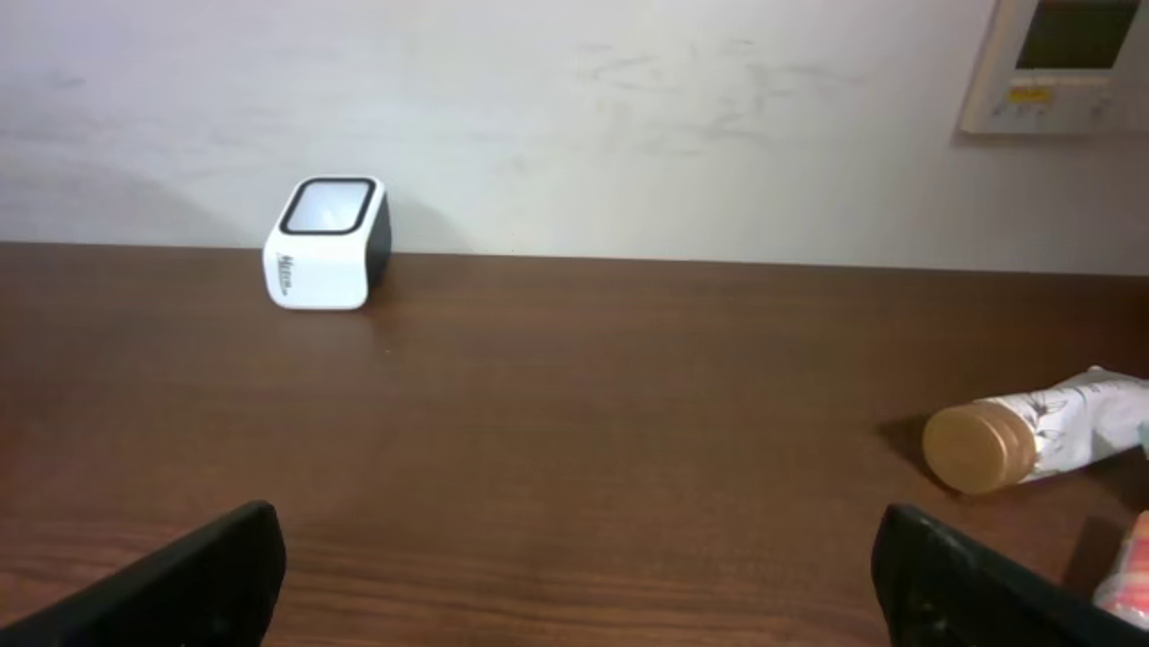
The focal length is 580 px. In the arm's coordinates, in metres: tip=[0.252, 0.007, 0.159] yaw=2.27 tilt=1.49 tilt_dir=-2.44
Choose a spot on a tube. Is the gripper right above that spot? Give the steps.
Tube: pixel (1024, 437)
Going straight down, the gripper lands: below the picture
Offset right in the picture ≈ 0.243 m
Offset up in the picture ≈ 0.179 m
Picture right, in the arm's axes = (cos(yaw), sin(yaw)) = (cos(2.27), sin(2.27)) = (-0.644, 0.765)
Picture up, in the arm's axes = (-sin(yaw), cos(yaw)) = (-0.765, -0.644)
Move = offset right × picture right + offset up × picture up = 0.243 × (-0.644, 0.765) + 0.179 × (-0.765, -0.644) = (-0.293, 0.071) m
Goal = tip + move = (0.252, 0.007) + (-0.293, 0.071) = (-0.041, 0.078) m
Distance to move = √((-0.293)² + 0.071²) = 0.301 m
Lined up (within 0.02 m)? 0.301 ≥ 0.02, so no
